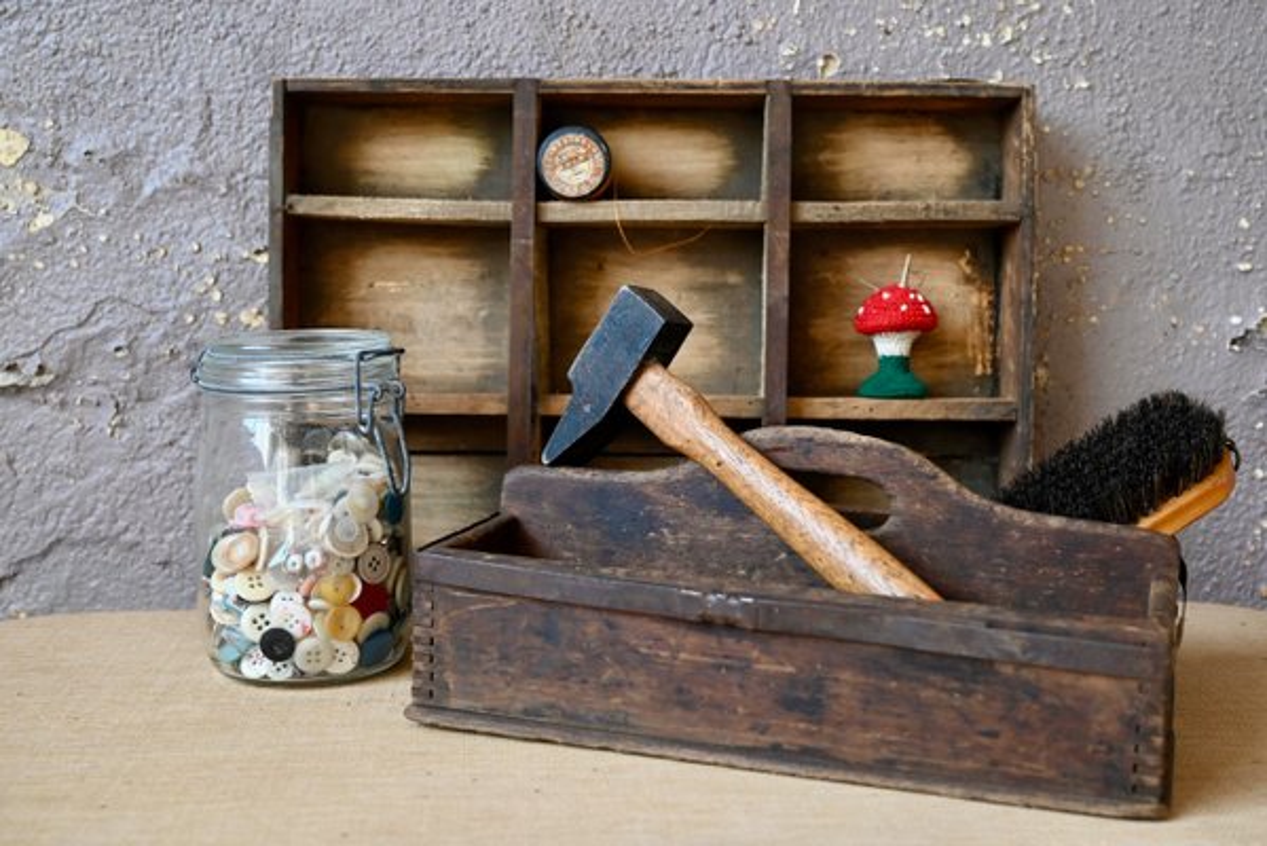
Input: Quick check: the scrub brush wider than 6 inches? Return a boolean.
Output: False
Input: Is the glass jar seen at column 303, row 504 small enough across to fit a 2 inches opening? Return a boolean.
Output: False
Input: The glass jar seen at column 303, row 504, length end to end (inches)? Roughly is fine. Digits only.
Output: 7
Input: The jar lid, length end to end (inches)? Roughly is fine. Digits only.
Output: 4
